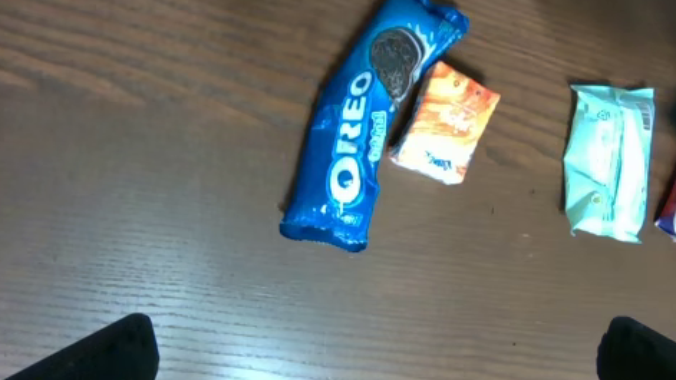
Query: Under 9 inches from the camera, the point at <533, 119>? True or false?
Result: False.
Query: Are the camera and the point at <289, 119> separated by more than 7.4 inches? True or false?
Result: True.
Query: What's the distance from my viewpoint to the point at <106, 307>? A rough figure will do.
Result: 12 inches.
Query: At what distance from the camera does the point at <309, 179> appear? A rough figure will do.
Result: 12 inches.
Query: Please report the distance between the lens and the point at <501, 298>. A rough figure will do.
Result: 15 inches.
